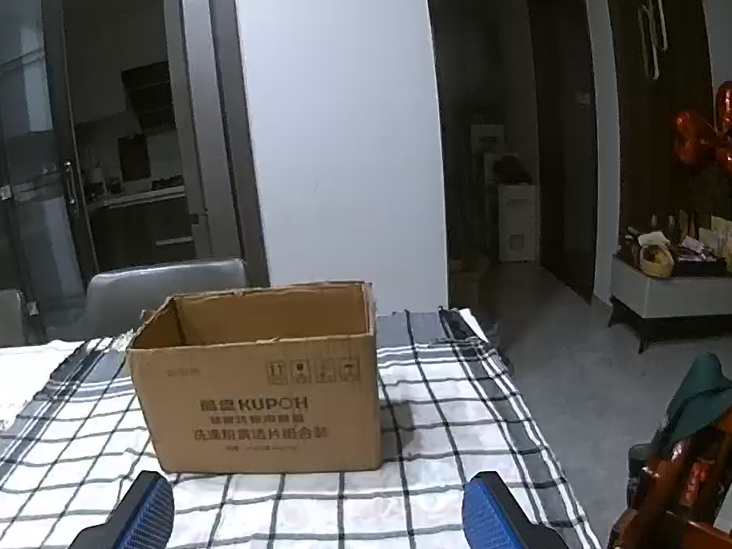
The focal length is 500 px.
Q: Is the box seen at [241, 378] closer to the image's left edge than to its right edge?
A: yes
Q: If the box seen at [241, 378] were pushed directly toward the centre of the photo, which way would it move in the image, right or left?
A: right
